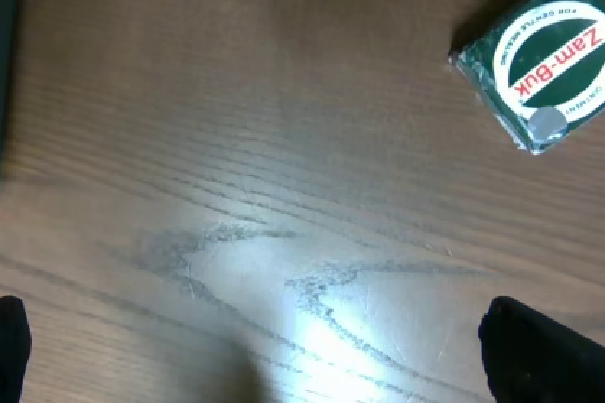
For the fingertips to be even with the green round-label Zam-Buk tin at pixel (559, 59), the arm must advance 143 mm.
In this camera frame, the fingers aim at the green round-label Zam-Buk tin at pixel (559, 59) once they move up.
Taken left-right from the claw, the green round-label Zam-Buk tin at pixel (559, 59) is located 143 mm to the right.
